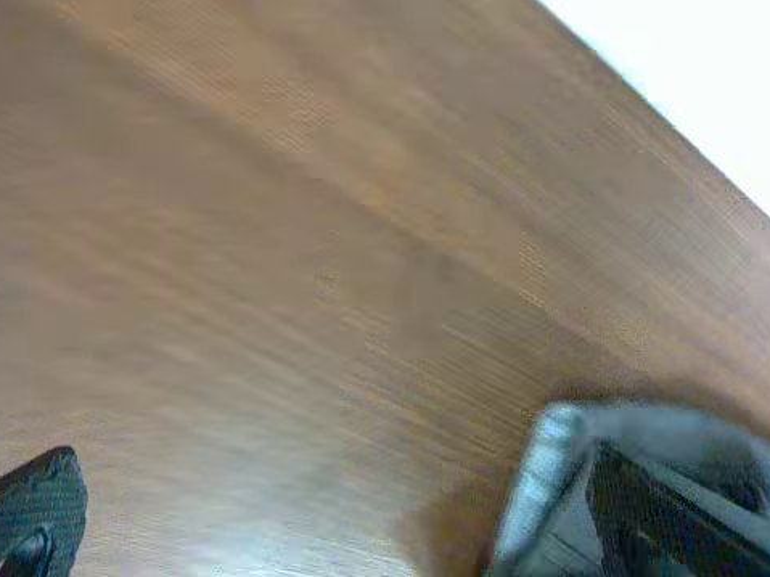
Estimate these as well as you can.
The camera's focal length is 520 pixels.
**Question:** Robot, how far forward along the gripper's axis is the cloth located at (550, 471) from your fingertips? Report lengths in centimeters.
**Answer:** Depth-wise, along the approach, the cloth located at (550, 471) lies in front of the fingers by 16.0cm.

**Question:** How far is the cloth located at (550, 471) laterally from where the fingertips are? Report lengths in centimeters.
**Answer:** Lining my fingers up with the cloth located at (550, 471) takes a sideways move of 12.5cm to the right.

